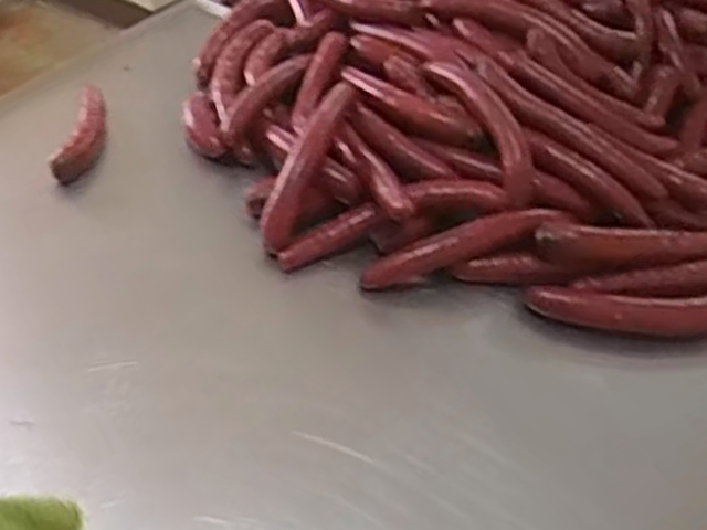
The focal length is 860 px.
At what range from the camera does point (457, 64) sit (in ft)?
4.132

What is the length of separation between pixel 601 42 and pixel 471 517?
788 millimetres

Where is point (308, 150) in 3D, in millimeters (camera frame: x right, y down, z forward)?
(-60, -148, 1106)

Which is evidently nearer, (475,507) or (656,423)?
(475,507)

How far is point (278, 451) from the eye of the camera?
92.3cm

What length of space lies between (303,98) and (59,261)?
438 millimetres

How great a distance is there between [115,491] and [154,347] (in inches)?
7.35

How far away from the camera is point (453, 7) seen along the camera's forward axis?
1.389 m

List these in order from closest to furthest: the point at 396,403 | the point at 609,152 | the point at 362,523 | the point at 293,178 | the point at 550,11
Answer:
1. the point at 362,523
2. the point at 396,403
3. the point at 293,178
4. the point at 609,152
5. the point at 550,11

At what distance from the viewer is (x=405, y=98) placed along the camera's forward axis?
47.62 inches

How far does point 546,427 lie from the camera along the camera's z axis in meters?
0.956

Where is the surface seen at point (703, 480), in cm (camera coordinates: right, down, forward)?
(36.8, 22.9, 97.5)

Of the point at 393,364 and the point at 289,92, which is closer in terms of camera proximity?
the point at 393,364

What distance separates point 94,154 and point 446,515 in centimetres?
69.6

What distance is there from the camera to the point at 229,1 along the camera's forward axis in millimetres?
1549

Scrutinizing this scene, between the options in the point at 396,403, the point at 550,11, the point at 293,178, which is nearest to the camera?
the point at 396,403

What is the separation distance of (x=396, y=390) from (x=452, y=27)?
0.661 metres

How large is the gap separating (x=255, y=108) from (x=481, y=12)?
40.5 cm

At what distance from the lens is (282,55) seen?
4.688 feet

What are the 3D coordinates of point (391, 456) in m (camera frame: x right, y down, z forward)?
(0.037, 0.198, 0.906)

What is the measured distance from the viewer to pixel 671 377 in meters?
1.069

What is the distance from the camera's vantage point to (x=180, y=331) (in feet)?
3.325

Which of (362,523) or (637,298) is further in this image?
(637,298)
